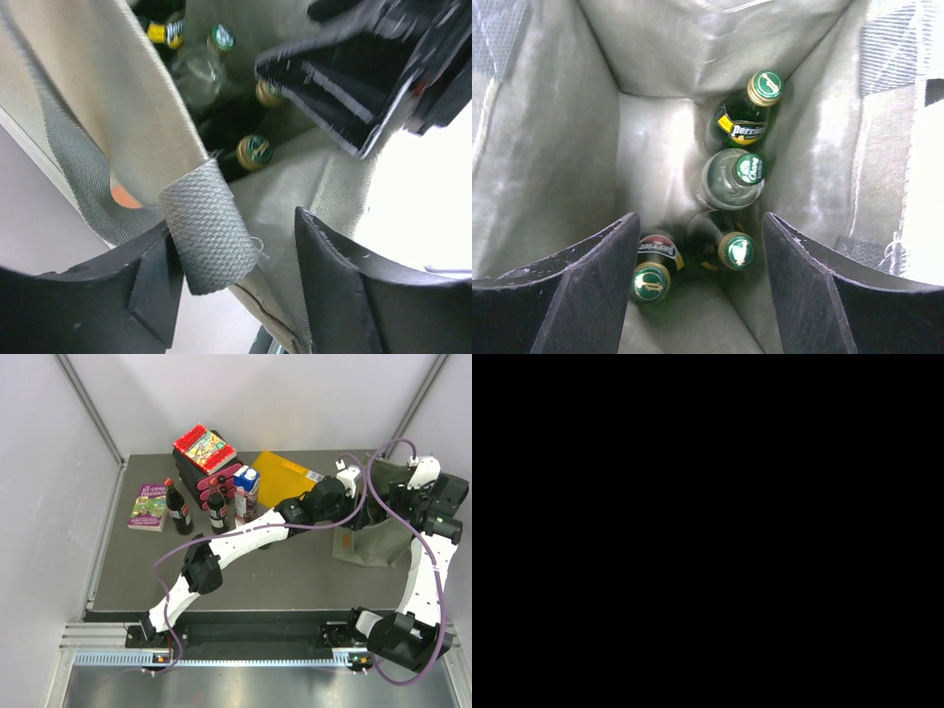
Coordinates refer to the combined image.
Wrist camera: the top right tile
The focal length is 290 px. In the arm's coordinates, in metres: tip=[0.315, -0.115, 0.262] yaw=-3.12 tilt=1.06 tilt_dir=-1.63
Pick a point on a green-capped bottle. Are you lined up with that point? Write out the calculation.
Green-capped bottle: at (735, 252)
Going straight down, the gripper lands at: (675, 226)
Offset right in the image ≈ 0.036 m
Offset up in the image ≈ -0.022 m
Image right, in the arm's axes = (cos(yaw), sin(yaw)) = (cos(-3.12), sin(-3.12)) = (-1.000, -0.022)
Image up, in the arm's axes = (-sin(yaw), cos(yaw)) = (0.022, -1.000)
Move = offset right × image right + offset up × image up = 0.036 × (-1.000, -0.022) + (-0.022) × (0.022, -1.000) = (-0.036, 0.021) m
Target = tip + move = (0.315, -0.115) + (-0.036, 0.021) = (0.279, -0.094) m
Distance to move = √((-0.036)² + 0.021²) = 0.042 m
Lined up (within 0.02 m)? 0.042 ≥ 0.02, so no
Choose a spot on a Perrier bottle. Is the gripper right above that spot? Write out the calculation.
Perrier bottle: at (757, 111)
Going straight down, the gripper lands at: (675, 226)
Offset right in the image ≈ 0.064 m
Offset up in the image ≈ 0.102 m
Image right, in the arm's axes = (cos(yaw), sin(yaw)) = (cos(-3.12), sin(-3.12)) = (-1.000, -0.022)
Image up, in the arm's axes = (-sin(yaw), cos(yaw)) = (0.022, -1.000)
Move = offset right × image right + offset up × image up = 0.064 × (-1.000, -0.022) + 0.102 × (0.022, -1.000) = (-0.062, -0.103) m
Target = tip + move = (0.315, -0.115) + (-0.062, -0.103) = (0.253, -0.218) m
Distance to move = √((-0.062)² + (-0.103)²) = 0.120 m
Lined up (within 0.02 m)? 0.120 ≥ 0.02, so no
